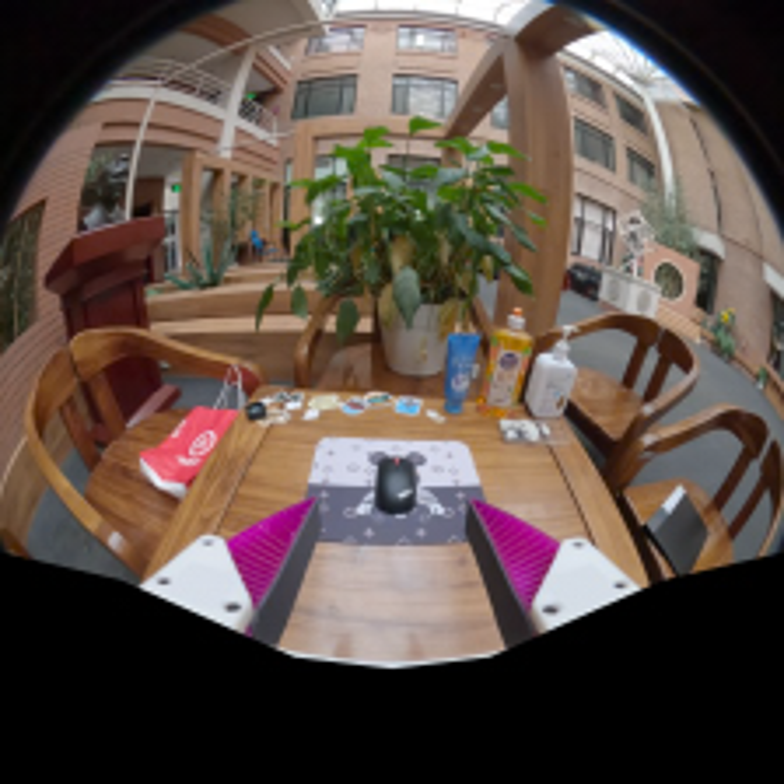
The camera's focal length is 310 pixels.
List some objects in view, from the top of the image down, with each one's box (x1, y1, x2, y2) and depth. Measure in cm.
wooden chair: [294, 298, 494, 396]; 126.0 cm
yellow dish soap bottle: [476, 308, 532, 420]; 53.3 cm
wooden chair: [532, 312, 700, 476]; 95.3 cm
white pump bottle: [525, 326, 578, 416]; 55.1 cm
blue tube: [444, 332, 480, 413]; 54.7 cm
colorful sticker: [396, 396, 424, 416]; 62.4 cm
colorful sticker: [343, 399, 368, 416]; 60.4 cm
black computer mouse: [245, 402, 266, 420]; 54.1 cm
red paper bag: [140, 406, 238, 500]; 55.5 cm
gray mouse pad: [308, 438, 483, 546]; 45.5 cm
black computer mouse: [374, 458, 416, 514]; 40.7 cm

